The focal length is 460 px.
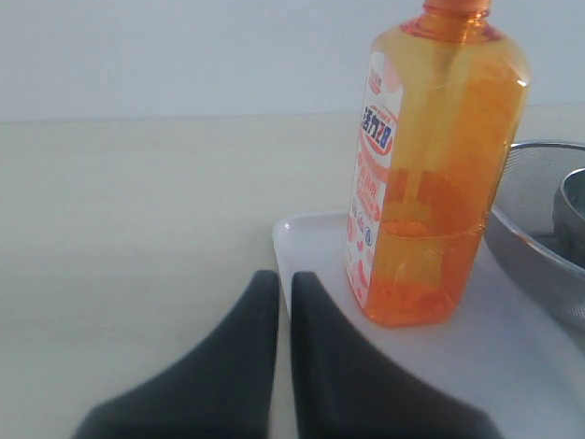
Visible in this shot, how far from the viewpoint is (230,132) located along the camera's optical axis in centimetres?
63.8

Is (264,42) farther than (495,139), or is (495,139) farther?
(264,42)

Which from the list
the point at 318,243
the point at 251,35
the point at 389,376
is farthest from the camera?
the point at 251,35

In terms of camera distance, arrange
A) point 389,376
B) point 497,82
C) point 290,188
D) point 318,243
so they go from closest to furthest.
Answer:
point 389,376 < point 497,82 < point 318,243 < point 290,188

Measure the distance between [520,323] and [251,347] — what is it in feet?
1.129

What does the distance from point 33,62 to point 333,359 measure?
67.7 cm

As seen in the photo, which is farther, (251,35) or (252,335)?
(251,35)

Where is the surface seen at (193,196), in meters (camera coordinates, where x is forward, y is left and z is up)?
(0.503, 0.108, 0.025)

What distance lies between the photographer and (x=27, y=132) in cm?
62.7

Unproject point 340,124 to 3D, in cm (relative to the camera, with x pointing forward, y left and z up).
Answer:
(66.5, -7.0, 13.9)

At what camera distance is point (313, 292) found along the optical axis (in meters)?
0.104

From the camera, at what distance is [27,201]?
48.8 cm

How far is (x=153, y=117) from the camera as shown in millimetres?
672

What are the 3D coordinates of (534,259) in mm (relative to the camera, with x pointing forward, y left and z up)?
(329, -170, -28)

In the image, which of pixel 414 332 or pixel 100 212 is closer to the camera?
pixel 414 332

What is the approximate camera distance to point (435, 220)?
0.297 metres

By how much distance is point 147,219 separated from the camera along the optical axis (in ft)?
1.528

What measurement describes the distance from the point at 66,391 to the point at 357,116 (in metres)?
0.529

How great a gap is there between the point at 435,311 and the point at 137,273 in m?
0.248

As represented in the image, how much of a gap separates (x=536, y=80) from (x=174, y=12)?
0.541 metres

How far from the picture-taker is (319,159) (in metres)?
0.578

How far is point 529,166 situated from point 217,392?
0.454 m

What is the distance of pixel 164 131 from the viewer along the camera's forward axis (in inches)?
25.10
